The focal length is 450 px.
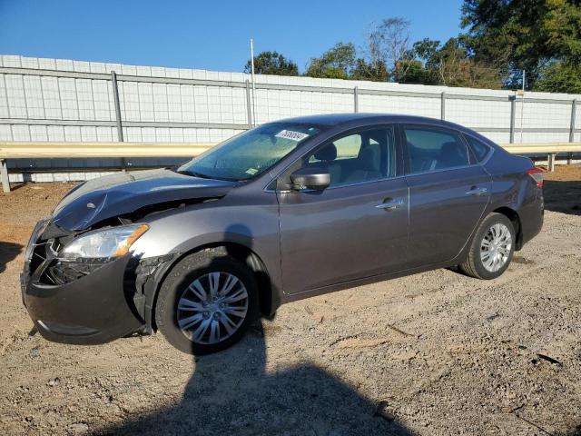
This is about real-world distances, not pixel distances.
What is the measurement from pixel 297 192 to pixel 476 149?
2.24 meters

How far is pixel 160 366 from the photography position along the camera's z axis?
3088mm

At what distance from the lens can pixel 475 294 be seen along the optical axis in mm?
4363

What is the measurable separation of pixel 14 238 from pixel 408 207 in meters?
5.54

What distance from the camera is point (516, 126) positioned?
55.8 ft

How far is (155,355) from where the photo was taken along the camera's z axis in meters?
3.24

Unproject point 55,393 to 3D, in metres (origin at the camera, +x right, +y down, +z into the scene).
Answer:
(-1.45, 1.08, 2.79)

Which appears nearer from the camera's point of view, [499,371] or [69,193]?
[499,371]

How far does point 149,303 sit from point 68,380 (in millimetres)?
709

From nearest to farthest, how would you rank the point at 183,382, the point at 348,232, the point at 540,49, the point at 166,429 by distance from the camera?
the point at 166,429 → the point at 183,382 → the point at 348,232 → the point at 540,49

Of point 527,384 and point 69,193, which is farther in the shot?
point 69,193

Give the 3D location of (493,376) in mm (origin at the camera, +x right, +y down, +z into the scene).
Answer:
(1325, 1034, 2955)

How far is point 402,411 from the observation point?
2602 millimetres

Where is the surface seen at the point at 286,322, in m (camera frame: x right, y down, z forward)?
(-0.03, 0.87, 3.77)

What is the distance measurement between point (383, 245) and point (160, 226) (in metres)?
1.85

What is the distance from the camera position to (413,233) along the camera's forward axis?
13.0 ft

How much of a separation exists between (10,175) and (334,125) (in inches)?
353

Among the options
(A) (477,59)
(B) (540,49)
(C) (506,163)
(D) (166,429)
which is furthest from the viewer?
(A) (477,59)

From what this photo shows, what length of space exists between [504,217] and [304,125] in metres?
2.34

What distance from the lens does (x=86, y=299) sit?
9.29 ft

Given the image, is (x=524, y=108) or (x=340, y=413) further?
(x=524, y=108)

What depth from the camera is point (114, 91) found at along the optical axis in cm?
1070

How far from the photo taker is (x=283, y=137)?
12.9ft
